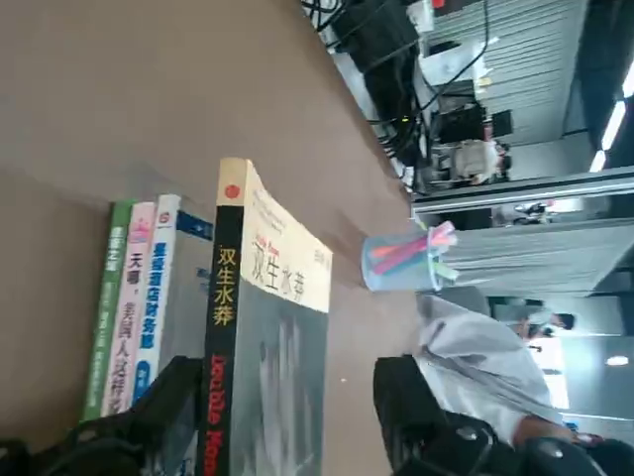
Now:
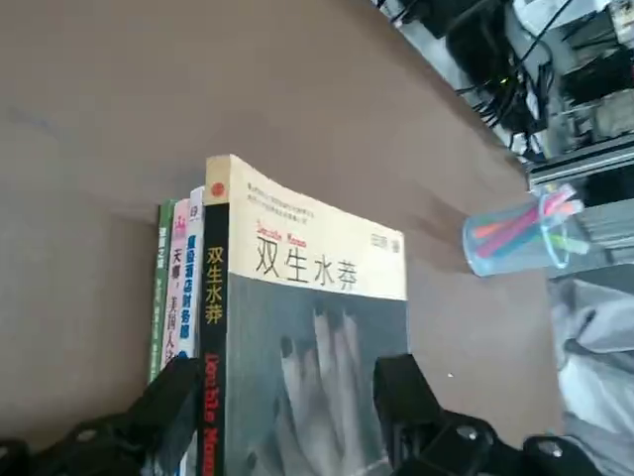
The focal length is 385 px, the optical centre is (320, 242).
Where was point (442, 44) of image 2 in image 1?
[361, 78]
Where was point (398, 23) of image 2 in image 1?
[331, 50]
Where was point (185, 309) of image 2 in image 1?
[149, 318]
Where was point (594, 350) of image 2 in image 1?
[440, 355]
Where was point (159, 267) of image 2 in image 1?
[110, 269]
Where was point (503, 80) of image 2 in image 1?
[405, 120]
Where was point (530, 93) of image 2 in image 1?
[423, 135]
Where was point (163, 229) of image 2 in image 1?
[117, 229]
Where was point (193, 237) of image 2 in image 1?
[163, 244]
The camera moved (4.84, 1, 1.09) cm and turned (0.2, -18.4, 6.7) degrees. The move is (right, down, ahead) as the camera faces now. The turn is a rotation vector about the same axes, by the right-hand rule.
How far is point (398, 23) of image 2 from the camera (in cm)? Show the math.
Match in image 1: (331, 50)
Lens distortion: small
Without the rotation = (331, 50) rotated by (-0.2, 18.4, -6.7) degrees = (435, 34)
Disparity in x = 435 - 398 = 37 px
Pixels from centre = 435 - 320 = 115 px
Depth = (focal length * move right - pixels from centre * move ahead) / disparity = (385 * 4.84 - 115 * 1.09) / 37 = (1863.4 - 125.35) / 37 = 1738.05 / 37 = 47.0 cm
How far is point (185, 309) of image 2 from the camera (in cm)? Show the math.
Match in image 1: (149, 318)
Lens distortion: small
Without the rotation = (149, 318) rotated by (-0.2, 18.4, -6.7) degrees = (291, 324)
Disparity in x = 291 - 185 = 106 px
Pixels from centre = 291 - 320 = -29 px
Depth = (focal length * move right - pixels from centre * move ahead) / disparity = (385 * 4.84 - (-29) * 1.09) / 106 = (1863.4 - (-31.61)) / 106 = 1895.01 / 106 = 17.9 cm
